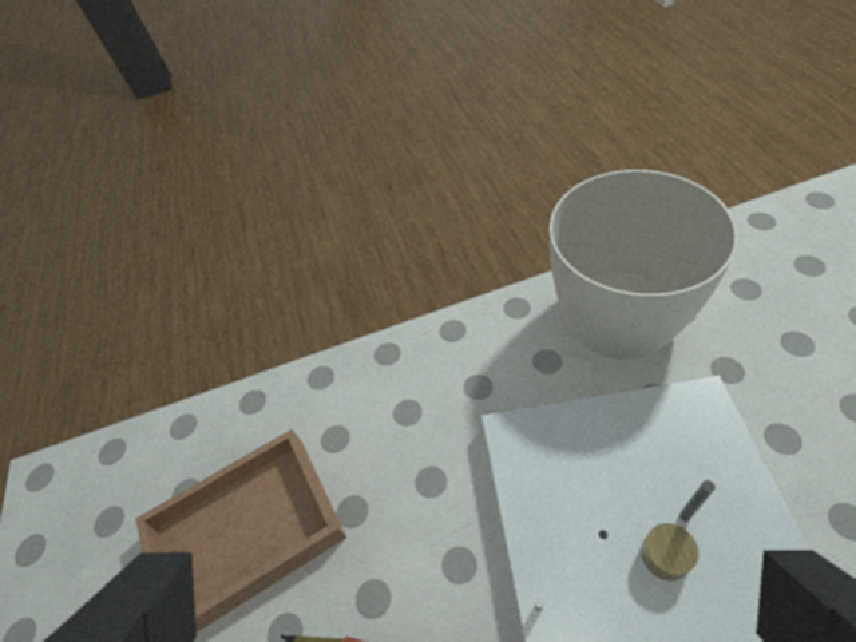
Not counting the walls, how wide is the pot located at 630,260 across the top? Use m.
0.099
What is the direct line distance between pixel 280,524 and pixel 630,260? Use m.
0.293
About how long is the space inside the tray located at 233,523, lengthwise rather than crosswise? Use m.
0.094
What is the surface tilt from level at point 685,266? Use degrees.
78
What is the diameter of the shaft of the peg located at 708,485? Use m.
0.006
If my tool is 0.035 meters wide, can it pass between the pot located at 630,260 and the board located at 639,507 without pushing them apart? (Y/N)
N.
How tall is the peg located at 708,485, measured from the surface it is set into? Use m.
0.045
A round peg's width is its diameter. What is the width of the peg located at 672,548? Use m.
0.023
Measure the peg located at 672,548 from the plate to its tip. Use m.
0.015
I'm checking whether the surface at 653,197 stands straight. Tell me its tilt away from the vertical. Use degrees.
4
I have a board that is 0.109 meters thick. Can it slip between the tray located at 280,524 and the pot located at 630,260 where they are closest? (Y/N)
Y.
